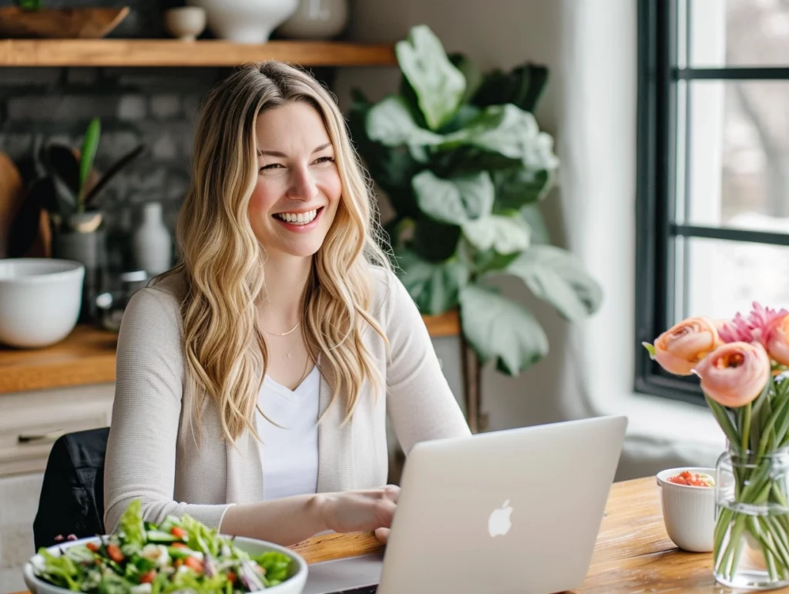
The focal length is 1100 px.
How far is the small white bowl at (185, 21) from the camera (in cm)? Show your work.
Endpoints: (164, 22), (206, 22)
Physical span ≈ 12.7 cm
Span in the image = 206 - 164 = 42 px
Distance from the camera = focal length × physical span / span in the image = 1100 × 12.7 / 42 = 332.6 cm
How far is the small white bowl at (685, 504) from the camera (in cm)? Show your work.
Endpoints: (686, 467), (686, 551)
Physical span ≈ 12.2 cm
Span in the image = 551 - 467 = 84 px
Distance from the camera = focal length × physical span / span in the image = 1100 × 12.2 / 84 = 159.8 cm
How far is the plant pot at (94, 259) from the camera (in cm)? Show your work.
Endpoints: (80, 213), (84, 320)
Physical span ≈ 31.2 cm
Span in the image = √((84 - 80)² + (320 - 213)²) = 107 px
Distance from the camera = focal length × physical span / span in the image = 1100 × 31.2 / 107 = 320.7 cm
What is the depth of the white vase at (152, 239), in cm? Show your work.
Endpoints: (152, 201), (152, 277)
Physical span ≈ 23.0 cm
Span in the image = 277 - 201 = 76 px
Distance from the camera = focal length × physical span / span in the image = 1100 × 23.0 / 76 = 332.9 cm
